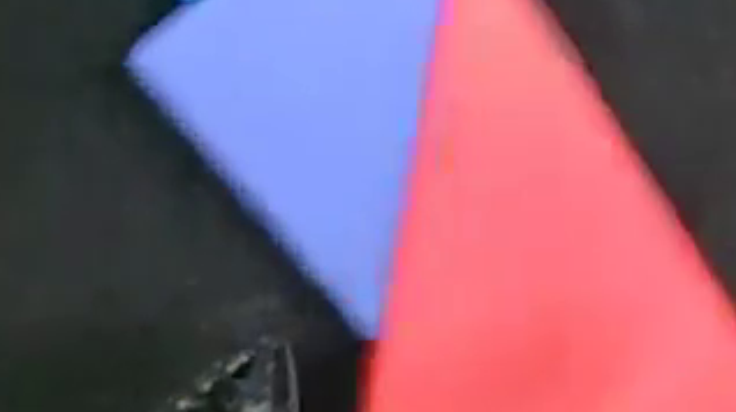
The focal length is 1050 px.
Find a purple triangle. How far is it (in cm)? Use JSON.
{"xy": [290, 72], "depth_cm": 13.1}
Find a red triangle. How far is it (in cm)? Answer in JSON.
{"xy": [561, 322], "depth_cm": 15.1}
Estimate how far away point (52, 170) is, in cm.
13.4
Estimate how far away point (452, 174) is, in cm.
14.0
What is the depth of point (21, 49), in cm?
12.9
